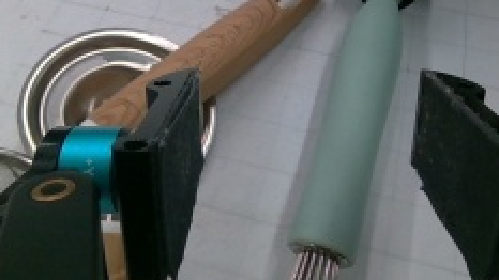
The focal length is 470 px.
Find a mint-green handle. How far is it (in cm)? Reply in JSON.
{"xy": [335, 199], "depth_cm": 14.6}
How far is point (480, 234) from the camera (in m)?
0.077
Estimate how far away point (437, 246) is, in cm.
16.2
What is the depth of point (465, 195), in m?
0.082
